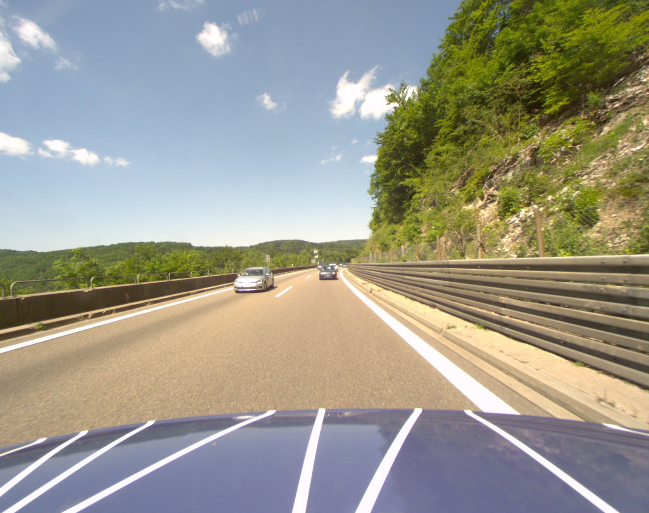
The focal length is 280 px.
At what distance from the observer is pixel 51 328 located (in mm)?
7394

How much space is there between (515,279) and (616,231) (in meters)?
3.46

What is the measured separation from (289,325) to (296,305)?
3457 mm

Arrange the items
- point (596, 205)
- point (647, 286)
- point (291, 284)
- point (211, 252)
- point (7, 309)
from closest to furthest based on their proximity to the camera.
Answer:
point (647, 286)
point (596, 205)
point (7, 309)
point (291, 284)
point (211, 252)

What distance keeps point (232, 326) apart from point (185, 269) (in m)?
19.9

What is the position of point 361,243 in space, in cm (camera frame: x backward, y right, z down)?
(-4728, 606, -213)

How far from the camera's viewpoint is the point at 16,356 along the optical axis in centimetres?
559

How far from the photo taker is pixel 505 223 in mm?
10359

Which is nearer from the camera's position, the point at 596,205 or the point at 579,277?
the point at 579,277

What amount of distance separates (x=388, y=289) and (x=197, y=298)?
32.1ft

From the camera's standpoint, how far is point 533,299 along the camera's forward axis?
428cm

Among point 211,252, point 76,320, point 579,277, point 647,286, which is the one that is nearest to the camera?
point 647,286

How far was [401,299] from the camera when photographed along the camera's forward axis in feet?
36.5

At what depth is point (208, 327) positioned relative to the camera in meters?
7.73

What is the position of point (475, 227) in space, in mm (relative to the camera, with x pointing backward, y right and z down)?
(-11480, 6004, -1147)

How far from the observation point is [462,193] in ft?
62.8

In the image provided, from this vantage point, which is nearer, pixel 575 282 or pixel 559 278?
pixel 575 282

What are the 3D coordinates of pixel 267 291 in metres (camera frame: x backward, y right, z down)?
(-17.50, -3.52, 2.21)

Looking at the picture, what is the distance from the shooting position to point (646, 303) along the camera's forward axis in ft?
9.04

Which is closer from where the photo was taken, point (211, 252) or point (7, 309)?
point (7, 309)

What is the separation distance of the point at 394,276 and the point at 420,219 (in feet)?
39.8

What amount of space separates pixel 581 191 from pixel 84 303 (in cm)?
1453

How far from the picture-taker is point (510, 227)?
9.84 metres
